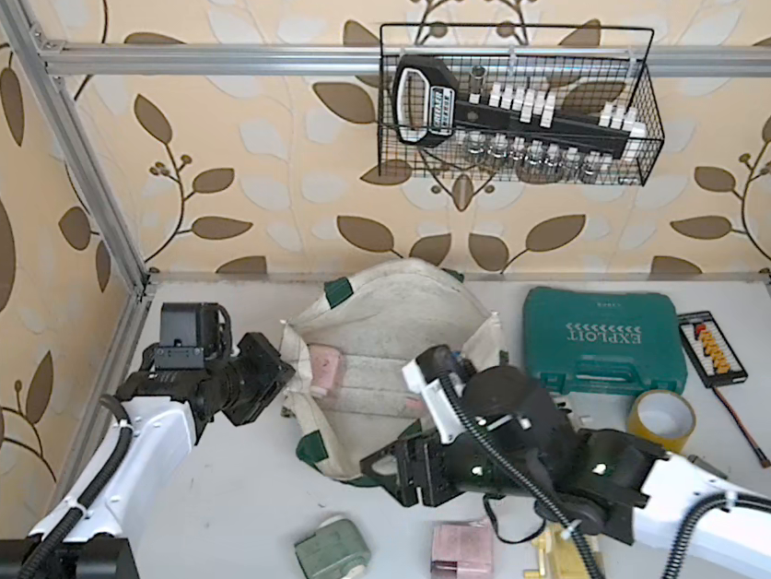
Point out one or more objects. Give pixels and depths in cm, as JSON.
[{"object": "black socket wrench set", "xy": [487, 124], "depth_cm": 86.7}, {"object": "green plastic tool case", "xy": [583, 342], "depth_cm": 106.7}]
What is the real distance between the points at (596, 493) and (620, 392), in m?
0.531
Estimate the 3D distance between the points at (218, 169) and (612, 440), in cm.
79.3
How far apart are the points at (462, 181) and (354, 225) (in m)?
0.202
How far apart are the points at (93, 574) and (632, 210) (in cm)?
98.6
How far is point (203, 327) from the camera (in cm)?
70.1
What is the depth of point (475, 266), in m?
1.245
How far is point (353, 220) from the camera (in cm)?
116.1
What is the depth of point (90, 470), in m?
0.524
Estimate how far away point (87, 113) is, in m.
1.014
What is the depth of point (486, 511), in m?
0.643
